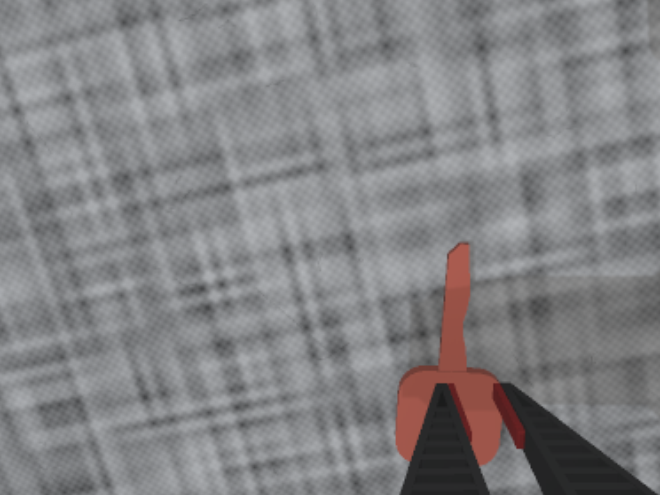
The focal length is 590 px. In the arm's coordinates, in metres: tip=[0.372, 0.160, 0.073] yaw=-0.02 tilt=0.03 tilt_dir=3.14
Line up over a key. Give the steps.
Key: at (451, 369)
Going straight down, the gripper lands at: (467, 375)
Offset right in the picture ≈ -0.005 m
Offset up in the picture ≈ 0.002 m
Picture right, in the arm's axes = (cos(yaw), sin(yaw)) = (cos(-0.02), sin(-0.02)) = (1.000, -0.020)
Picture up, in the arm's axes = (-sin(yaw), cos(yaw)) = (0.020, 1.000)
Move = offset right × picture right + offset up × picture up = -0.005 × (1.000, -0.020) + 0.002 × (0.020, 1.000) = (-0.005, 0.002) m
Target = tip + move = (0.372, 0.160) + (-0.005, 0.002) = (0.367, 0.162) m
Length of the move = √((-0.005)² + 0.002²) = 0.005 m
Already lined up (within 0.02 m)? 0.005 < 0.02, so yes
